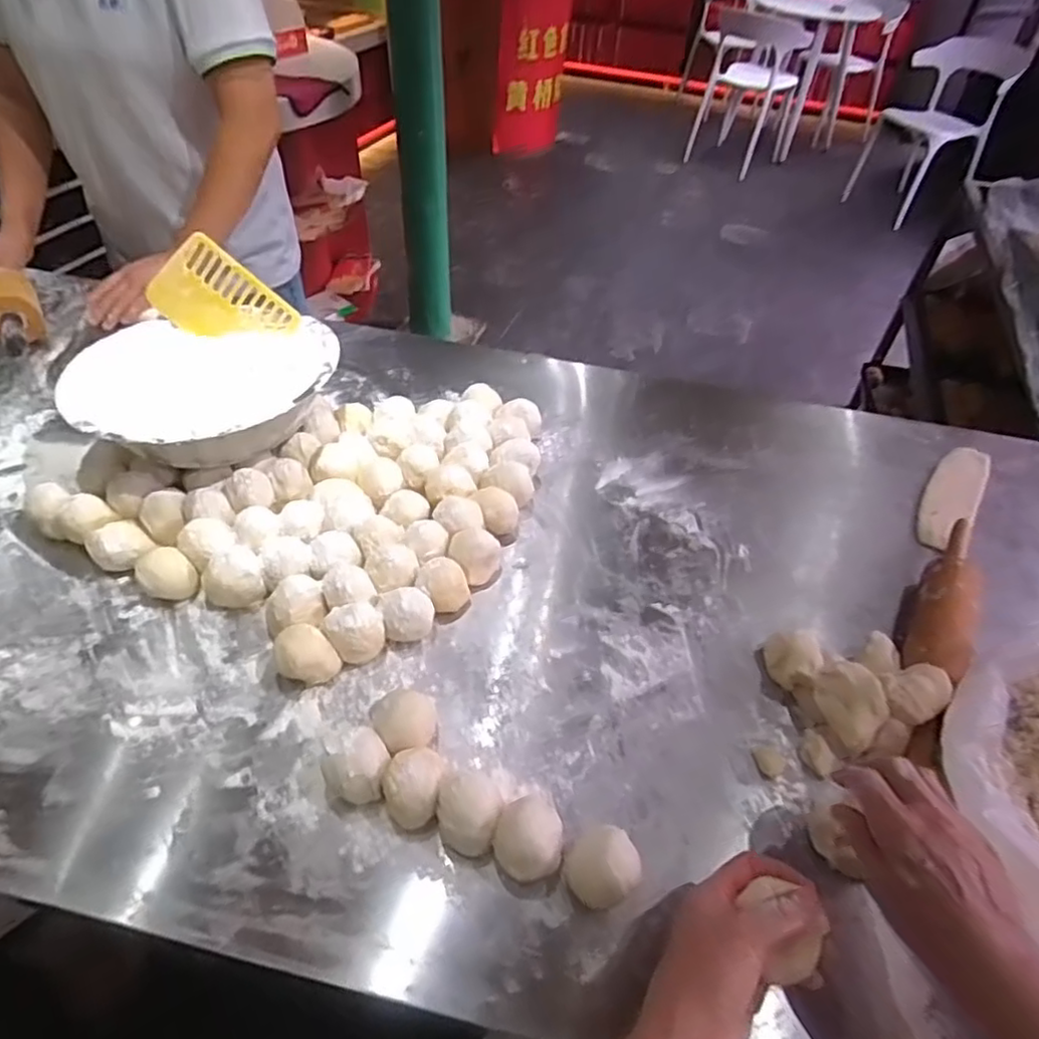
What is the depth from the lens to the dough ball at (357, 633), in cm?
61.1
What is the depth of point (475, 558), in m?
0.660
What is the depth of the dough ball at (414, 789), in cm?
51.6
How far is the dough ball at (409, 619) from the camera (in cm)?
62.5
